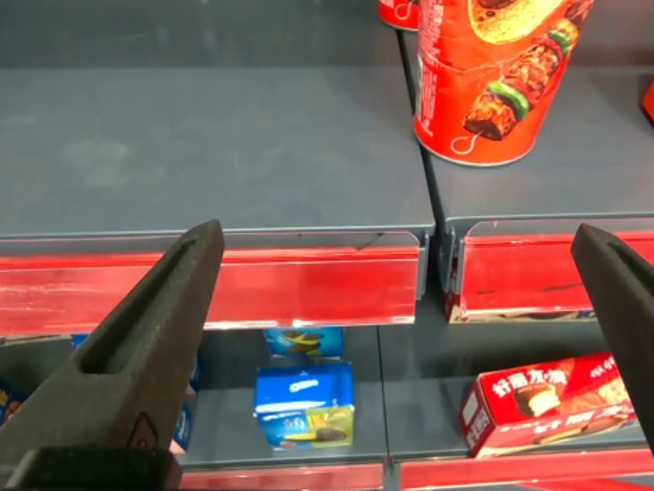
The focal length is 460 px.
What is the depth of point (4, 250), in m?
0.199
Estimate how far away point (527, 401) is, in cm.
44.1
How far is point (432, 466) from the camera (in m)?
0.504
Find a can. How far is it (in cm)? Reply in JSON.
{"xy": [497, 43], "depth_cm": 18.4}
